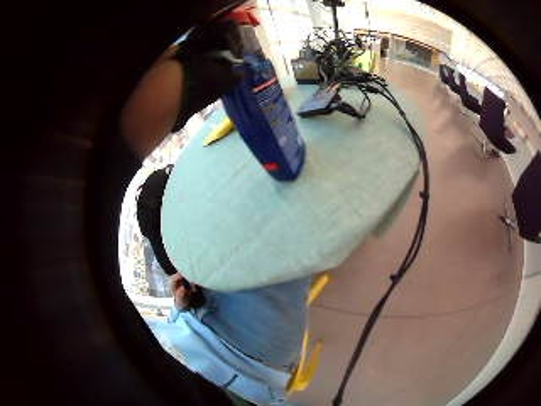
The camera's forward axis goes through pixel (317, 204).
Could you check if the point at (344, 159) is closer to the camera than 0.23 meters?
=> yes
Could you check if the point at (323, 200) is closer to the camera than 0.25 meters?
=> yes
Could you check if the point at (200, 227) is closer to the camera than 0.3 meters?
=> yes
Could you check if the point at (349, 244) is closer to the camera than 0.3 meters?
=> yes
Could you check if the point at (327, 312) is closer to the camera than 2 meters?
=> yes
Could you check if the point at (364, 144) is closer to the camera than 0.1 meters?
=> no
